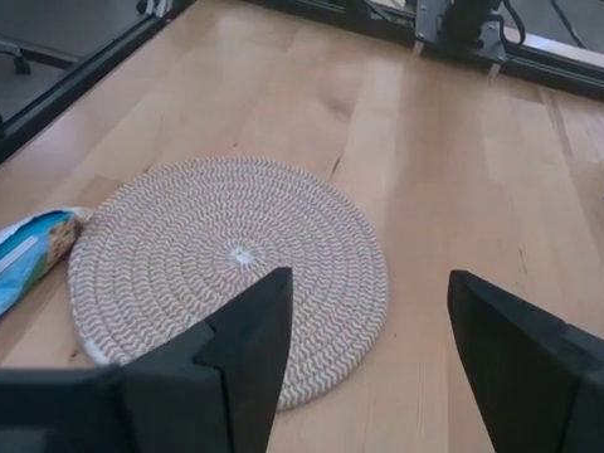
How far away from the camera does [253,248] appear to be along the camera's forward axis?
27.6cm

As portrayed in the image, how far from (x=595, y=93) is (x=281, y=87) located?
0.438 meters

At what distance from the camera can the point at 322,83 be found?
1.468ft

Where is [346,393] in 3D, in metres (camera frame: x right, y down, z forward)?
(0.025, 0.093, 0.227)

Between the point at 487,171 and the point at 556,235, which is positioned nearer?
the point at 556,235

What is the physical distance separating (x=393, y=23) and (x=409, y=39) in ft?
0.100

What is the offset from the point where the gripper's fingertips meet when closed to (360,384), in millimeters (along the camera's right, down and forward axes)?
(14, 72, 123)

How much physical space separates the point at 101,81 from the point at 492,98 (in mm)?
432

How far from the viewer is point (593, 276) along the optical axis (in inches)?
12.30

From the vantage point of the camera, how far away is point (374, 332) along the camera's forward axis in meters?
0.247

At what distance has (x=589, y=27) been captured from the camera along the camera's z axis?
3.250m

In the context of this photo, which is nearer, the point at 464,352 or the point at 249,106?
the point at 464,352

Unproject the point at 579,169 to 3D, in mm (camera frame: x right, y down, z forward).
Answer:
(297, -61, 413)

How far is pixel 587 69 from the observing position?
21.63 inches

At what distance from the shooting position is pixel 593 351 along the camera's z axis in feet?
0.201

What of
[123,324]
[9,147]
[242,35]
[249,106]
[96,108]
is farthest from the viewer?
[242,35]

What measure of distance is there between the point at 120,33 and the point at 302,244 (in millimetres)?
337

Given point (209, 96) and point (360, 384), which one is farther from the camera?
point (209, 96)

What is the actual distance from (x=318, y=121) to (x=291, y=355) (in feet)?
0.796

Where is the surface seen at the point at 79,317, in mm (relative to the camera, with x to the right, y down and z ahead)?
(-118, 49, 228)

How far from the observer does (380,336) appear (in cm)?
25.3

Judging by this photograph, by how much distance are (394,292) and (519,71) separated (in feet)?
1.415

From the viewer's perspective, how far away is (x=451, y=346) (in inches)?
10.03

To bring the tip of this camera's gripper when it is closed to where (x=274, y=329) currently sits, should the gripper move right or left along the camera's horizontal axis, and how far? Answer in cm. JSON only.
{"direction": "left", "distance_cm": 2.5}

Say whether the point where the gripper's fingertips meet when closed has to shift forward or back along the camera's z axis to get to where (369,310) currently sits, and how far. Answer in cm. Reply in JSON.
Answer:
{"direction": "forward", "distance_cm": 14.9}

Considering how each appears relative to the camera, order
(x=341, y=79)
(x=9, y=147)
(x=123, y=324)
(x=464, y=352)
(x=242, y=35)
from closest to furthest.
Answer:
(x=464, y=352), (x=123, y=324), (x=9, y=147), (x=341, y=79), (x=242, y=35)

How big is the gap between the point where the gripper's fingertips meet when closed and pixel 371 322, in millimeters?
151
